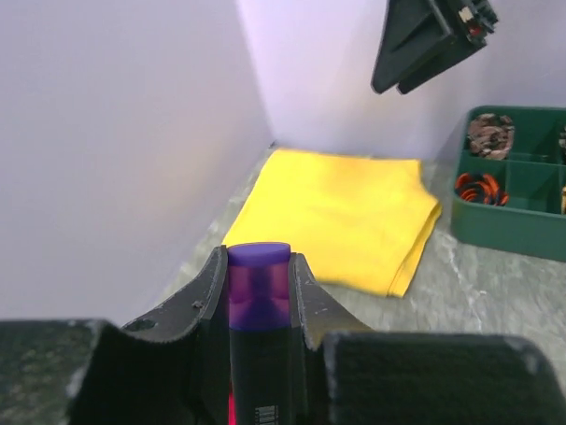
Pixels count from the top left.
distance from camera to the surface at <166, 220>?
543 mm
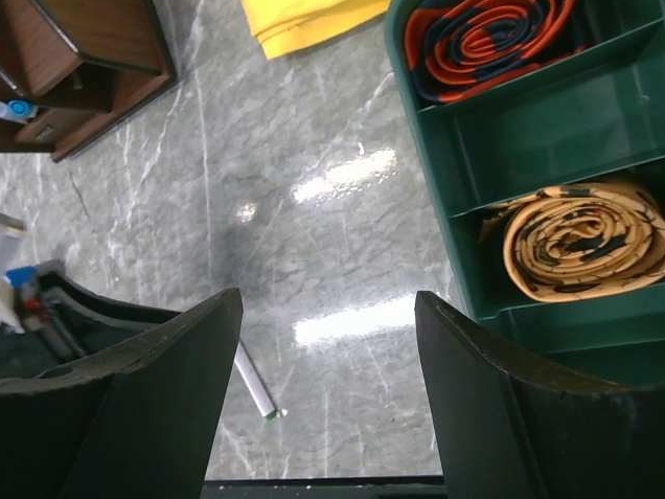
distance from camera to the surface at <35, 302>?
274 mm
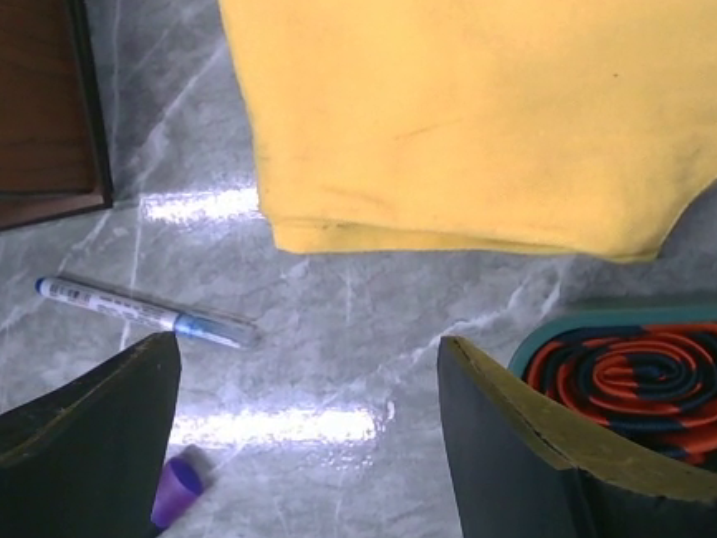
distance from camera to the surface at <616, 355>?
260 mm
